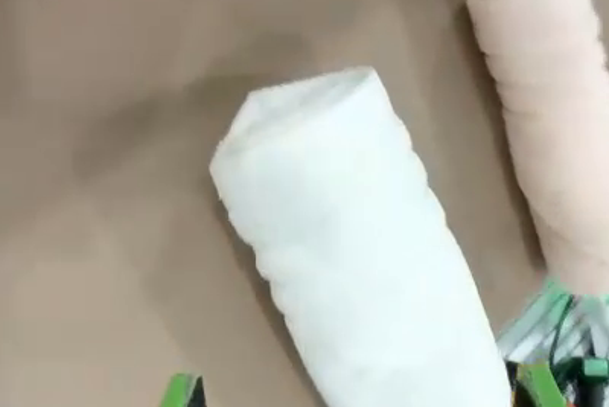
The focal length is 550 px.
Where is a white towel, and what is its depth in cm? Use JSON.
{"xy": [320, 179], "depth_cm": 20.7}
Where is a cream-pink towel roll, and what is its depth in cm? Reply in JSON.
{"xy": [538, 23], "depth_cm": 29.4}
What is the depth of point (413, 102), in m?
0.316
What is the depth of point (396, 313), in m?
0.230
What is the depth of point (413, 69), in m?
0.314
